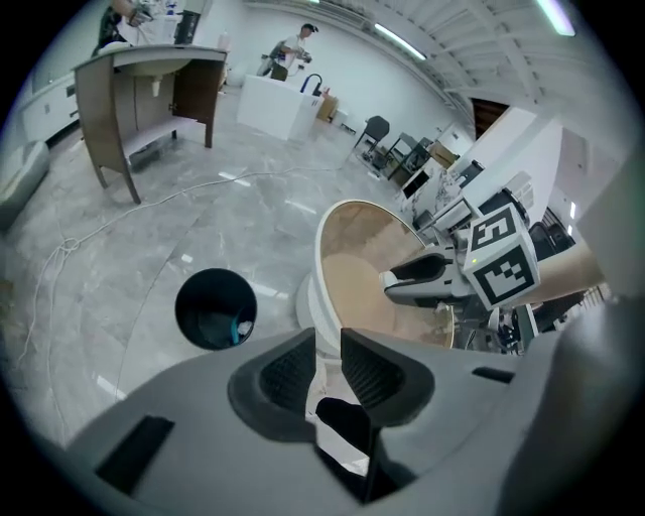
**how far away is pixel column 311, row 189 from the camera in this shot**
116.6 centimetres.

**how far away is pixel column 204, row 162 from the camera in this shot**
79.5 centimetres.

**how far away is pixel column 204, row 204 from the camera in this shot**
67.2 centimetres.

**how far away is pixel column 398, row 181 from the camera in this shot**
266.0 centimetres.

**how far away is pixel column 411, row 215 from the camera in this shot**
190.2 centimetres.

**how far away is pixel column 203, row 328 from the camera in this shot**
42.9 centimetres.

